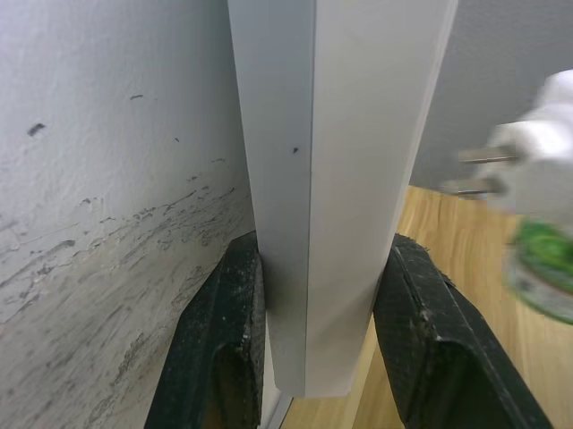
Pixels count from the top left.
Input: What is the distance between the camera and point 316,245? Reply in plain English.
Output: The depth is 71 millimeters.
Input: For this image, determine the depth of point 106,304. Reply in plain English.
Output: I'd estimate 81 millimeters.
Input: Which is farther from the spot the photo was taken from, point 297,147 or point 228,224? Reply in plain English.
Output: Probably point 228,224.
